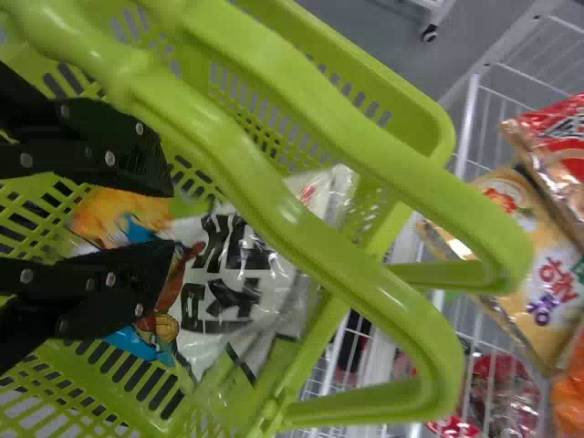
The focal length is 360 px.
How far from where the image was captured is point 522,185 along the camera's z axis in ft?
1.202

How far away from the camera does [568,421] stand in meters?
0.256

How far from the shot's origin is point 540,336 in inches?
13.12

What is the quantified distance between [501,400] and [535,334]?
5.16 inches

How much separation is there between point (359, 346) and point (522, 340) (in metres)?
0.357

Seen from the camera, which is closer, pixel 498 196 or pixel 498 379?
pixel 498 196

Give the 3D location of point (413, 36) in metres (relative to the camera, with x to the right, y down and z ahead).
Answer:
(0.356, -0.546, 1.079)

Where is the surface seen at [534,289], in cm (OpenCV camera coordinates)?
(22.6, 6.9, 33.8)

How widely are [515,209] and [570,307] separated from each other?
0.341 ft

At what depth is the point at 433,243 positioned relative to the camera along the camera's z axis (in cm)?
37.1

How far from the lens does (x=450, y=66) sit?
107.2 cm

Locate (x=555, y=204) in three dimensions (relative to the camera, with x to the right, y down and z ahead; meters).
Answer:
(0.253, -0.012, 0.348)

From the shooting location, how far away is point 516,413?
0.407 metres

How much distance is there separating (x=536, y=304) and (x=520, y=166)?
14.2 cm

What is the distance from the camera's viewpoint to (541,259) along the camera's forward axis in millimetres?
343

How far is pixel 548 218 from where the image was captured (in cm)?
35.5

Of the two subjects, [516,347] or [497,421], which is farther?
[497,421]

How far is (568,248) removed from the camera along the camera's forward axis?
13.63 inches

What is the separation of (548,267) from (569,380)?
0.104m

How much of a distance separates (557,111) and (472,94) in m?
0.119
